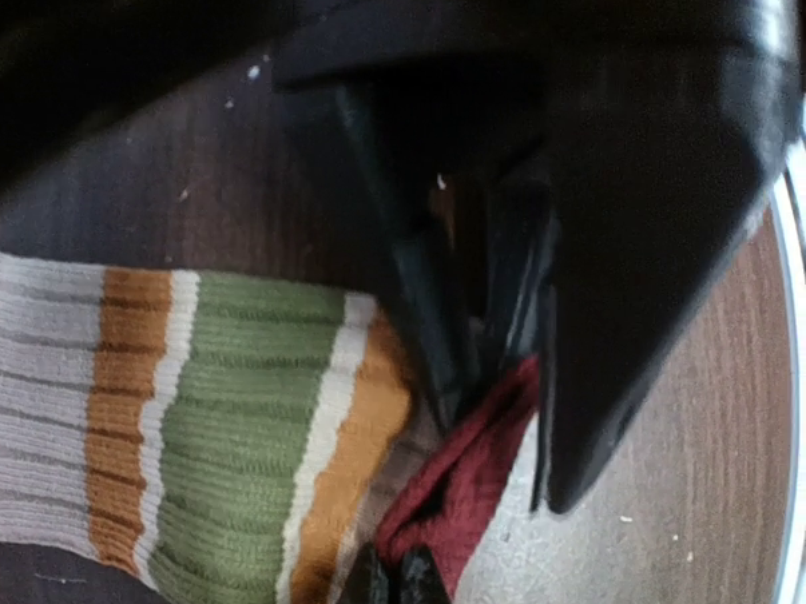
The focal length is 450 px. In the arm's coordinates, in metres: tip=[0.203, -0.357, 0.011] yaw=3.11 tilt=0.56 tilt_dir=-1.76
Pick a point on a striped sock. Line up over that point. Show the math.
Striped sock: at (183, 429)
Spot straight below the gripper: (392, 554)
Offset right in the image ≈ -0.049 m
Offset up in the image ≈ 0.029 m
Image right, in the arm's axes = (cos(yaw), sin(yaw)) = (cos(3.11), sin(3.11)) = (-1.000, 0.032)
Image up, in the arm's axes = (-sin(yaw), cos(yaw)) = (-0.032, -1.000)
Move = offset right × image right + offset up × image up = -0.049 × (-1.000, 0.032) + 0.029 × (-0.032, -1.000) = (0.048, -0.031) m
New position = tip + move = (0.203, -0.357) + (0.048, -0.031) = (0.251, -0.388) m
Distance to move = √(0.048² + (-0.031)²) = 0.057 m
Lined up before moving (within 0.02 m)? 0.057 ≥ 0.02, so no
